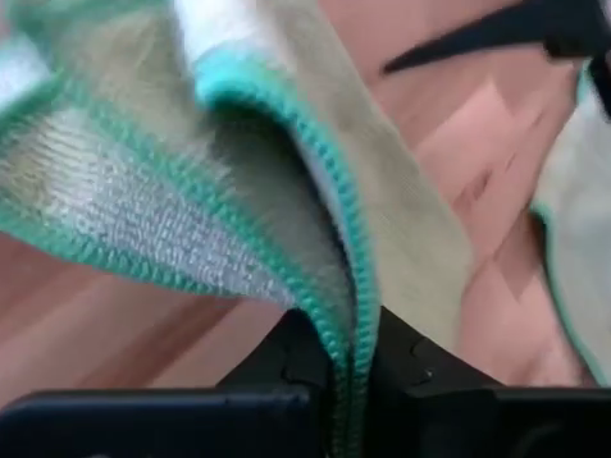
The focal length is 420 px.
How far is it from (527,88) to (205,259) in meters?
0.346

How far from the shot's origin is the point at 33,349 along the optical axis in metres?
0.140

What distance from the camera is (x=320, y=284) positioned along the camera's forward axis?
0.079 m

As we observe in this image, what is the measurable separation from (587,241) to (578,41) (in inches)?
8.99

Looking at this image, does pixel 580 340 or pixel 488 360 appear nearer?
pixel 488 360

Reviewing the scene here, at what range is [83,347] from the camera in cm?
14.7

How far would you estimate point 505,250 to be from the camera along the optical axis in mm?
290

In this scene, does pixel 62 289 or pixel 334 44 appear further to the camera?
pixel 334 44

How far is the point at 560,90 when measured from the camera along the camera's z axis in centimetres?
36.7

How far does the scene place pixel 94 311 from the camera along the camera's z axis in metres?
0.151

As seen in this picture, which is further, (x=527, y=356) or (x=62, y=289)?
(x=527, y=356)

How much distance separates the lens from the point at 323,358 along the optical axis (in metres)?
0.066

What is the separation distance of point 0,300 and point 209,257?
0.101m

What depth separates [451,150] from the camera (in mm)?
275

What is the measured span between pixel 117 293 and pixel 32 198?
79 millimetres

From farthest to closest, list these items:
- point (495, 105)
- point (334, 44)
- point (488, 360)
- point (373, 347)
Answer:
point (495, 105)
point (488, 360)
point (334, 44)
point (373, 347)

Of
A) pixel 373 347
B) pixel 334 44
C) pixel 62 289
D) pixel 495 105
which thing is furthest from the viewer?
pixel 495 105

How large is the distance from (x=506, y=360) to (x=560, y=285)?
0.283 feet

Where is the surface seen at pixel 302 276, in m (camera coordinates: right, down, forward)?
(-0.001, 0.009, 0.078)

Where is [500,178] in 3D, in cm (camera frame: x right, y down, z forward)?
(14.0, -3.6, 29.9)

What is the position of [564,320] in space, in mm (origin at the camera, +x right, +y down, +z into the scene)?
(196, 70, 314)

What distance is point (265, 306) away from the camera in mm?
187
